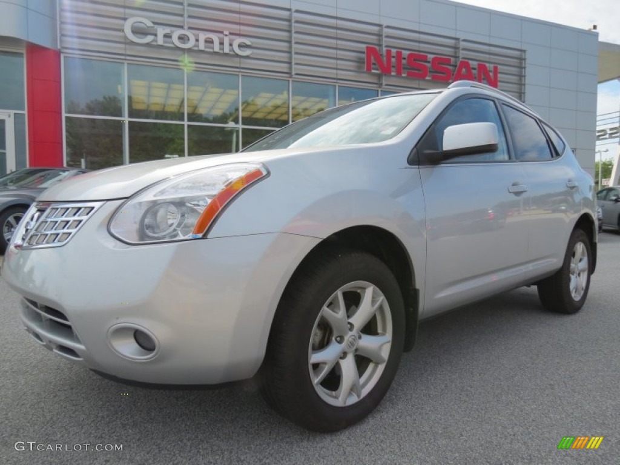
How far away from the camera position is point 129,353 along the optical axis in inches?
62.2

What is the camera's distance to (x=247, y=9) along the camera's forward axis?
12.1 meters

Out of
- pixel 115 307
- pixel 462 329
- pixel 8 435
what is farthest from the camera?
pixel 462 329

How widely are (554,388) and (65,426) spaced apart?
2417 millimetres

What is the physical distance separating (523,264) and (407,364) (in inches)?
43.6

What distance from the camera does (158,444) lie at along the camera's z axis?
6.04 feet

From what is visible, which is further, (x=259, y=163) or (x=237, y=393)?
(x=237, y=393)

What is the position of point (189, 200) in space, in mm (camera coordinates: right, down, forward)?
(-437, -117, 1633)

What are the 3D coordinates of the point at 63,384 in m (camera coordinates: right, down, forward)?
(-1.31, 0.81, 2.41)

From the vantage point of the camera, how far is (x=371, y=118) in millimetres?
2654

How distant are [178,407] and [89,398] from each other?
0.47 meters

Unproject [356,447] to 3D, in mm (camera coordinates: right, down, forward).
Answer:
(189, 877, 1837)

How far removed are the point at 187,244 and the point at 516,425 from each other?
5.44ft

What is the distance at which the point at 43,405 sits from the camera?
7.12 feet

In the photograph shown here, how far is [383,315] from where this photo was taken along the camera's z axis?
2.11 metres

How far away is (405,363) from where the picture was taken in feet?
9.02

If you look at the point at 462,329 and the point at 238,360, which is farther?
the point at 462,329

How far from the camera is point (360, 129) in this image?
256 centimetres

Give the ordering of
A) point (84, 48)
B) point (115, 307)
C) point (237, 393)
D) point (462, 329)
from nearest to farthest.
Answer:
point (115, 307)
point (237, 393)
point (462, 329)
point (84, 48)

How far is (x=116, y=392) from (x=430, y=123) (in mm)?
2173

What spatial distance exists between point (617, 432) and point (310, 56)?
12.4 meters

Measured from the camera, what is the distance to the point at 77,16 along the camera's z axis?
10.8 metres

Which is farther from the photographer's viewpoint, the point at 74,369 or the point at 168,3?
the point at 168,3
